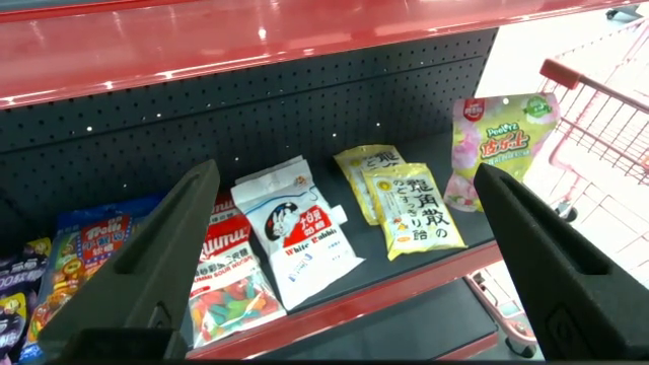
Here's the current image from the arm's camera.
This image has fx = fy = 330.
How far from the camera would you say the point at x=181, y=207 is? From the viewpoint of this photo, the point at x=181, y=207 is 10 cm away.
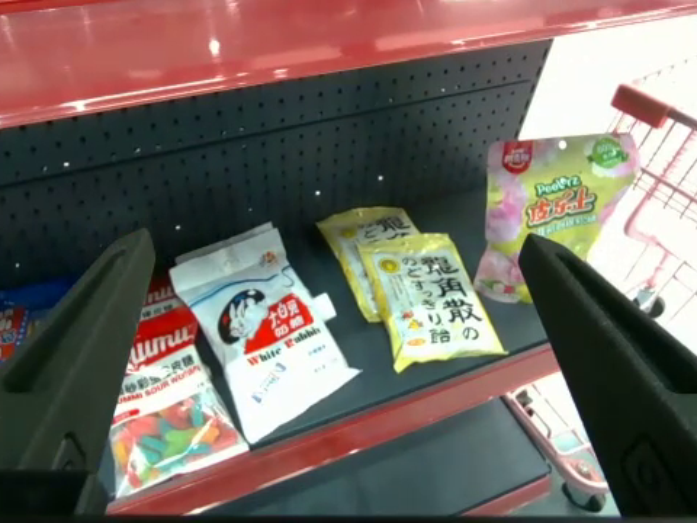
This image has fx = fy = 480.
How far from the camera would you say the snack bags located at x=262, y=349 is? From the viewpoint of this photo, the snack bags located at x=262, y=349 is 50 cm away.
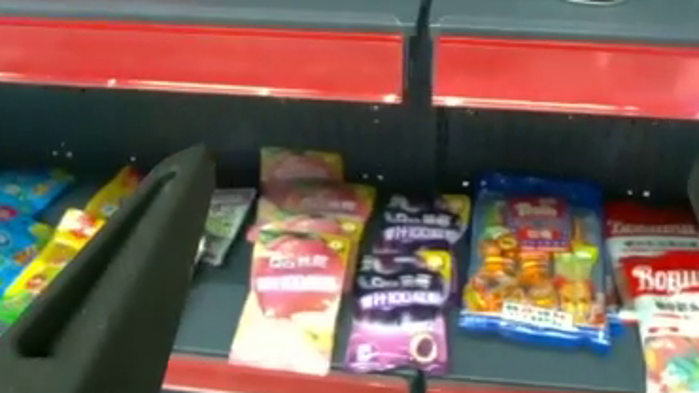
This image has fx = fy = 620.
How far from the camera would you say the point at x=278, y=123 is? From the viewpoint of this photo, the point at x=278, y=123 is 83 cm away.
